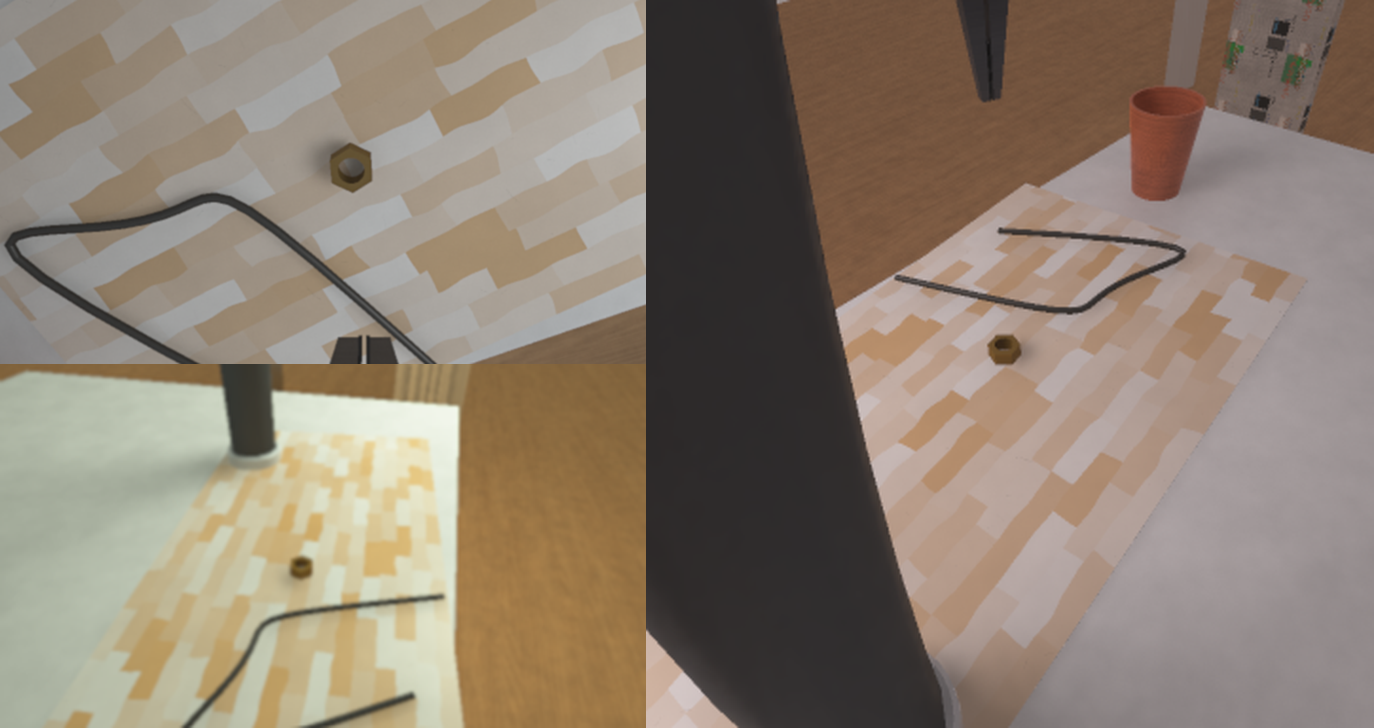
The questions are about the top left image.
### tool tip to the nut, distance please
Use inches. Round it.
9

